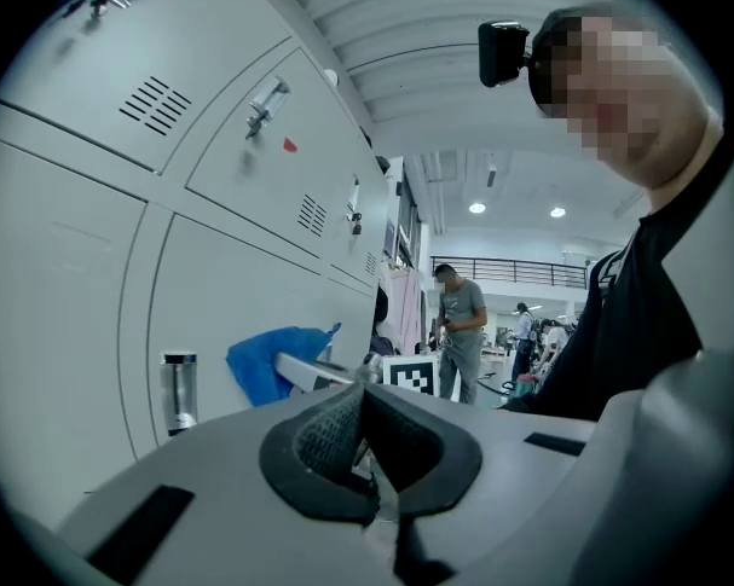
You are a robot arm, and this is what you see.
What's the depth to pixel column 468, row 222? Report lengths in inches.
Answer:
~191.4 inches
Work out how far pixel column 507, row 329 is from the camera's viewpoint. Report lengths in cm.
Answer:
~469.7 centimetres
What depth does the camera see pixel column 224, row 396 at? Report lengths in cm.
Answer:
~18.6 centimetres
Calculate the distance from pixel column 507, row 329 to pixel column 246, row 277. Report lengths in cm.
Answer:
~637.3 centimetres
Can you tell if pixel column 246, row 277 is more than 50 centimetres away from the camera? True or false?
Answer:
false
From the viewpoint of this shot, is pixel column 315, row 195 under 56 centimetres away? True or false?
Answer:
true
